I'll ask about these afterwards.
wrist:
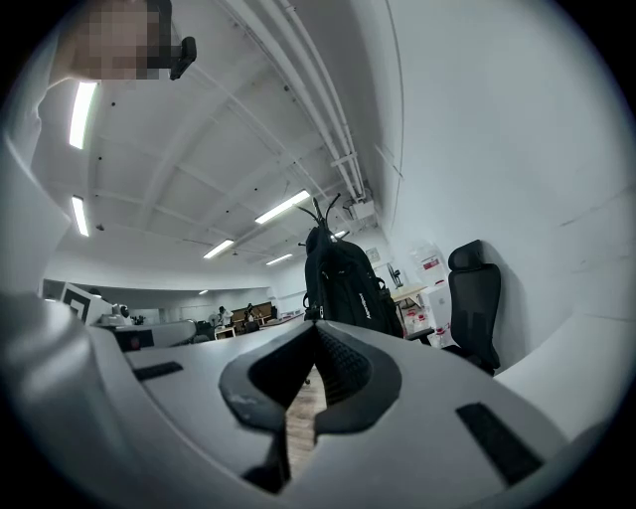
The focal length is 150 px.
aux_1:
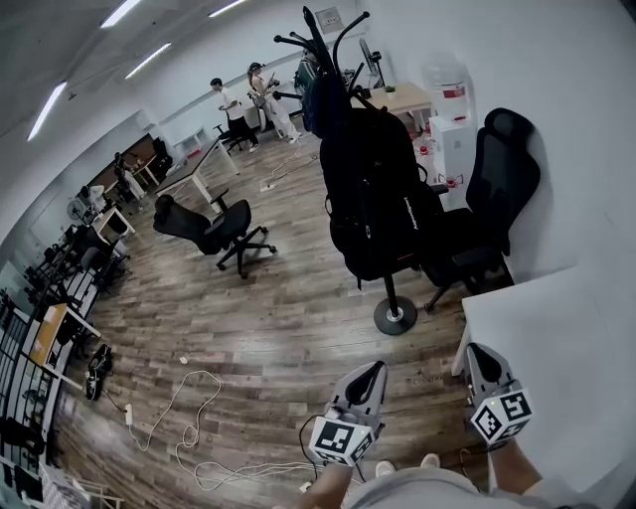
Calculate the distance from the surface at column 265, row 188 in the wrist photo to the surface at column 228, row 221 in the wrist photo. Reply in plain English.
The distance from the surface at column 265, row 188 in the wrist photo to the surface at column 228, row 221 in the wrist photo is 146 centimetres.
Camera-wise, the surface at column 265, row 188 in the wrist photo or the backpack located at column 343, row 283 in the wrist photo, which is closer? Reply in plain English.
Of the two, the surface at column 265, row 188 in the wrist photo and the backpack located at column 343, row 283 in the wrist photo, the one nearest the camera is the backpack located at column 343, row 283 in the wrist photo.
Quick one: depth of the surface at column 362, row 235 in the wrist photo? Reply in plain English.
The camera sees the surface at column 362, row 235 in the wrist photo at a depth of 495 centimetres.
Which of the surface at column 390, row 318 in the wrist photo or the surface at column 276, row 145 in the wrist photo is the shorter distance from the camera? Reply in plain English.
Of the surface at column 276, row 145 in the wrist photo and the surface at column 390, row 318 in the wrist photo, the one nearer the lens is the surface at column 390, row 318 in the wrist photo.
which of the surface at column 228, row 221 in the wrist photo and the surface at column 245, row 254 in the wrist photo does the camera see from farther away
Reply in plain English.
Measured from the camera, the farther of the surface at column 228, row 221 in the wrist photo and the surface at column 245, row 254 in the wrist photo is the surface at column 245, row 254 in the wrist photo.
